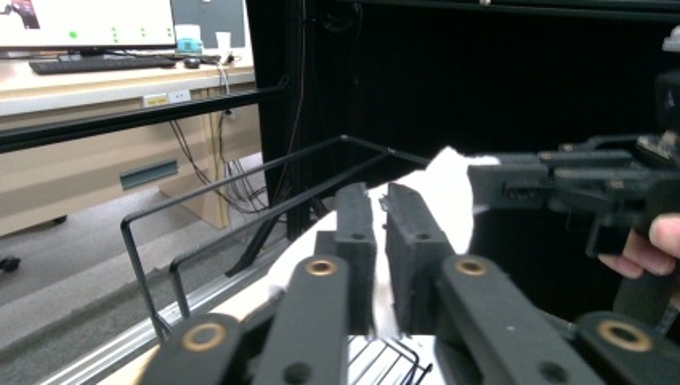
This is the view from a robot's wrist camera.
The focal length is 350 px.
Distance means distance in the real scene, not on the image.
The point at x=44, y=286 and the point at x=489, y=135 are 1.68 m apart.
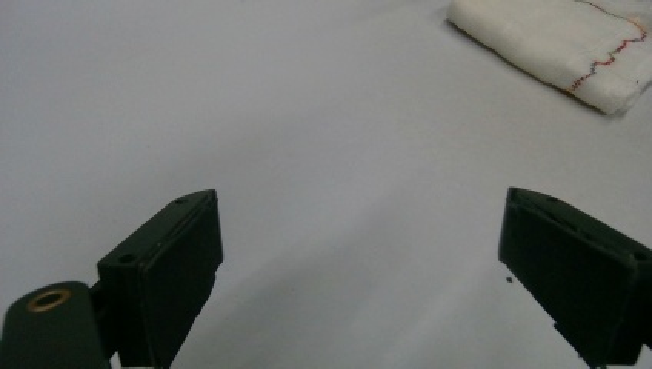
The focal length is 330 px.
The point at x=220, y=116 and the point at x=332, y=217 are 0.08 m apart.
